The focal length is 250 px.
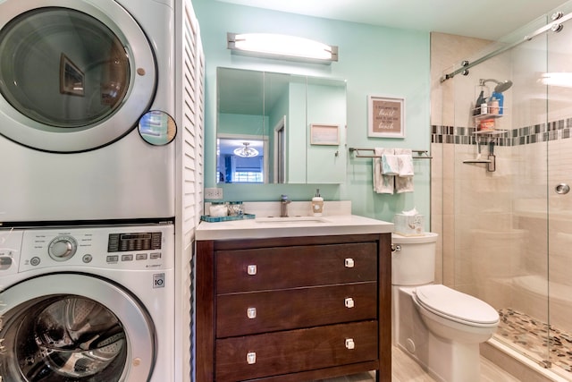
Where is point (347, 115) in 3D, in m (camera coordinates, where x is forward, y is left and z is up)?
(2.01, -0.49, 0.60)

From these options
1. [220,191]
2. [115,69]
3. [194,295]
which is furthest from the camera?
[220,191]

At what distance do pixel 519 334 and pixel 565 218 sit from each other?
872 millimetres

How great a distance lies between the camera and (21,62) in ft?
3.02

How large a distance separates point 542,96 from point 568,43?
335 mm

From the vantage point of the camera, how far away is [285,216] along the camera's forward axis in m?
1.84

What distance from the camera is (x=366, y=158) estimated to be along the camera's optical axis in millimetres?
2064

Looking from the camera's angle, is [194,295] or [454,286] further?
[454,286]

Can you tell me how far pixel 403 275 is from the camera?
70.4 inches

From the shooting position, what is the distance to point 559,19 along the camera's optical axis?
1.54 meters

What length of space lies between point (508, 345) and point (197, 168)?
2.30 m

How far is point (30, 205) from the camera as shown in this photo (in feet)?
2.93

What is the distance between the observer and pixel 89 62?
3.12 ft

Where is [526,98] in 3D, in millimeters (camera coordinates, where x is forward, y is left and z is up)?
(1948, -1853, 708)

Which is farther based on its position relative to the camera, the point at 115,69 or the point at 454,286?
the point at 454,286

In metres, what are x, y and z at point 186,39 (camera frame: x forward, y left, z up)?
(1.10, 0.43, 0.66)

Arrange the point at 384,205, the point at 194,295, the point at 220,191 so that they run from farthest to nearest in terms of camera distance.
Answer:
the point at 384,205 > the point at 220,191 > the point at 194,295

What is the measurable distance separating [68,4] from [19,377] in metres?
1.32

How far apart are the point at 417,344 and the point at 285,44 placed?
2.27 metres

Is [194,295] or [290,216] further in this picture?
[290,216]

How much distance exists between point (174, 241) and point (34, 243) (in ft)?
1.47

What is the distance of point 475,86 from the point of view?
2082mm

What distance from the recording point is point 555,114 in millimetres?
1798
